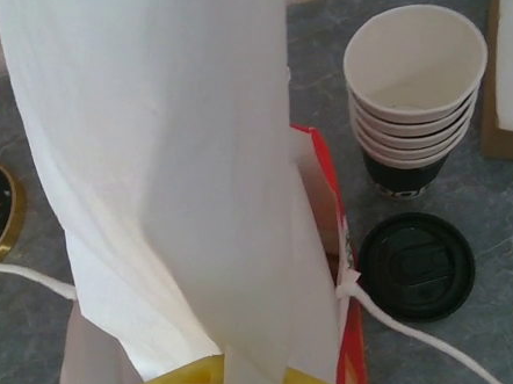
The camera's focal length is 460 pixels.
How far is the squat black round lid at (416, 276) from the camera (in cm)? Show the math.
Physical span ≈ 8.7 cm
Endpoints: (416, 212), (416, 321)
Span in pixels = 321 − 212 = 109 px
Depth = focal length × physical span / span in pixels = 460 × 8.7 / 109 = 36.7 cm
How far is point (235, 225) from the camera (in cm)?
8.1
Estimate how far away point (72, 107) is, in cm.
8.1
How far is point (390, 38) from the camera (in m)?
0.322
